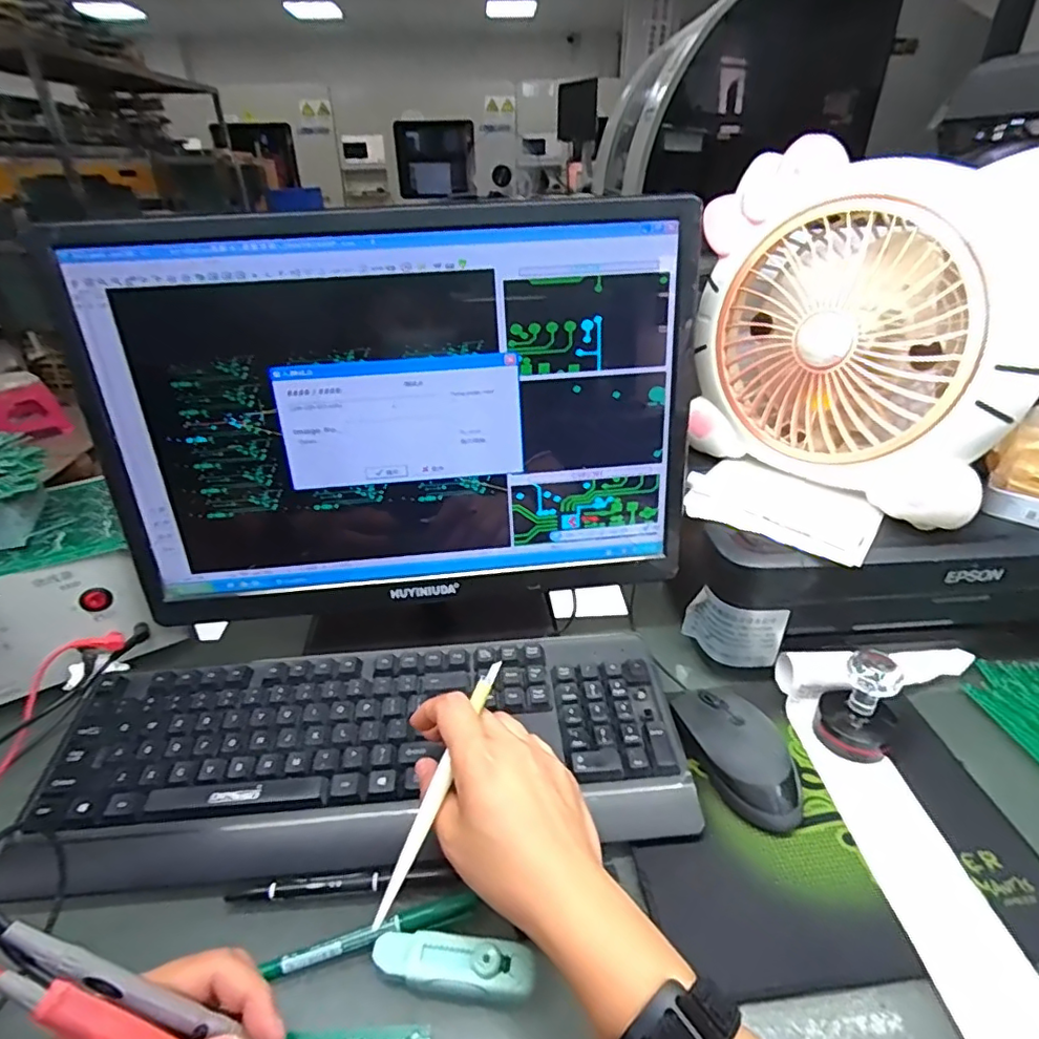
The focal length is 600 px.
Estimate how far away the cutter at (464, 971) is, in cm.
32.0
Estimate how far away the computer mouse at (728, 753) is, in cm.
42.7
